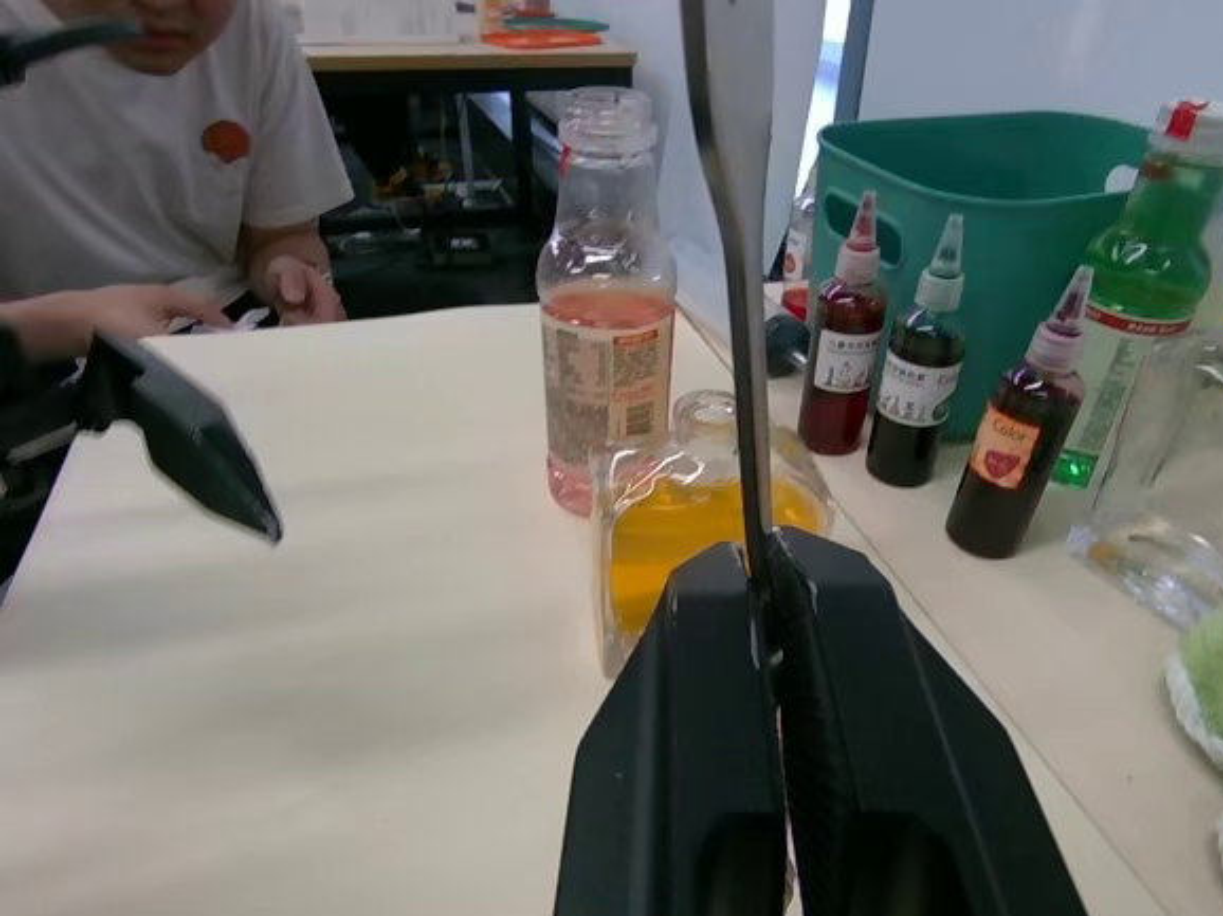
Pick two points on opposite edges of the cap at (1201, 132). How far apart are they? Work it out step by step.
Real span ≈ 2.5 cm
Endpoints: (1197, 155), (1208, 99)
Apparent span = sqrt((1208 - 1197)^2 + (155 - 99)^2) = 57 px
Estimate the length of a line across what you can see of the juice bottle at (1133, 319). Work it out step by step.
Real span ≈ 17.9 cm
Endpoints: (1091, 482), (1191, 102)
Apparent span = sqrt((1191 - 1091)^2 + (482 - 102)^2) = 393 px
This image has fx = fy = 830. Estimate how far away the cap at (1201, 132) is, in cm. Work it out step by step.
Distance from the camera = focal length * real span / apparent span = 830 * 2.5 / 57 = 36.4 cm
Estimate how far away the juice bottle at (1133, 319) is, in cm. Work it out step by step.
Distance from the camera = focal length * real span / apparent span = 830 * 17.9 / 393 = 37.8 cm
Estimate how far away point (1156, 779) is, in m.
0.313
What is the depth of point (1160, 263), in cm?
40.8
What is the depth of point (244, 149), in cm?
91.6
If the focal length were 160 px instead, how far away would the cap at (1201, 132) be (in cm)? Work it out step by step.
Distance from the camera = focal length * real span / apparent span = 160 * 2.5 / 57 = 7.0 cm
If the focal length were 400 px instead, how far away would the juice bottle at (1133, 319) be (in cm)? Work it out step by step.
Distance from the camera = focal length * real span / apparent span = 400 * 17.9 / 393 = 18.2 cm
